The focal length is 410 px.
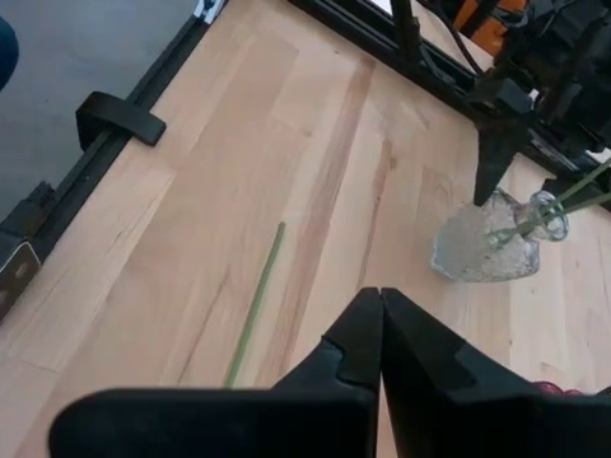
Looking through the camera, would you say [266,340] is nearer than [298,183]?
Yes

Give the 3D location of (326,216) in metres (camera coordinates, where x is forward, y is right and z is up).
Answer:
(0.392, 0.021, 0.011)

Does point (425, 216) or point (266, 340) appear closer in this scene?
point (266, 340)

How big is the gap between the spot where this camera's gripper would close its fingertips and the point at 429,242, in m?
0.34

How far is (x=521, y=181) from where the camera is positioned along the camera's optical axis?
552 mm

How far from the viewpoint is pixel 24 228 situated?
0.26 meters

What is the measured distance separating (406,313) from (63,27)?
1.52 m

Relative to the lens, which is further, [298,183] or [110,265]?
[298,183]

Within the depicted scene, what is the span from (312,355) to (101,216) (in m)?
0.29

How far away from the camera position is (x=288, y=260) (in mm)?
358

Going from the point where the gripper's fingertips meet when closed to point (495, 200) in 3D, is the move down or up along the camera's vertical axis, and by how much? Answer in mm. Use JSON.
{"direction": "up", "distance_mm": 46}

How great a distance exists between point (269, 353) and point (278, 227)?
0.354 feet

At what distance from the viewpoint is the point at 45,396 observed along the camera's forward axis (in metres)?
0.26

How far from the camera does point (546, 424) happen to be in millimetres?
34

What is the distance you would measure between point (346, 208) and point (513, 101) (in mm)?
176

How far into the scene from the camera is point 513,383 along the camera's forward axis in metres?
0.06

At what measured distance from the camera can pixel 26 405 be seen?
0.830 ft

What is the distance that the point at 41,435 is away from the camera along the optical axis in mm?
250

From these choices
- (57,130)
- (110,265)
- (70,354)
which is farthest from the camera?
(57,130)

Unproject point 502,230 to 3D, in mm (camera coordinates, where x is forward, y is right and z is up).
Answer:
(353, 176, -2)

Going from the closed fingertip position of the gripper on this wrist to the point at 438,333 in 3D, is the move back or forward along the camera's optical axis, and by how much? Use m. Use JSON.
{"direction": "back", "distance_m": 0.033}

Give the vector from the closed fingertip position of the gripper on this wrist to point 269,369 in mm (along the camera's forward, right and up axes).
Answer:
(207, -48, -87)

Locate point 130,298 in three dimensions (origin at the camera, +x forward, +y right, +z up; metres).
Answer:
(0.298, -0.121, -0.048)

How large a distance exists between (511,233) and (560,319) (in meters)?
0.21

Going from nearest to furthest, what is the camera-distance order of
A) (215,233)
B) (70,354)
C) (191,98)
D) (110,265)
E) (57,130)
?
(70,354) < (110,265) < (215,233) < (191,98) < (57,130)

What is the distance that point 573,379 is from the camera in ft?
1.44

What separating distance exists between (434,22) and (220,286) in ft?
1.73
